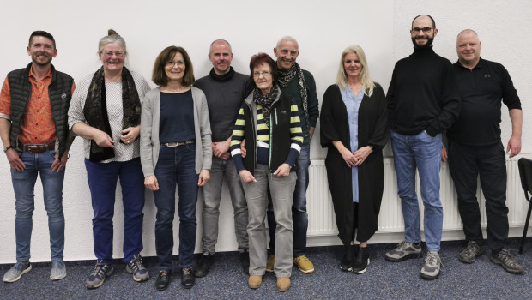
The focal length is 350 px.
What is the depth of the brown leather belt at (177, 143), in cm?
210.0
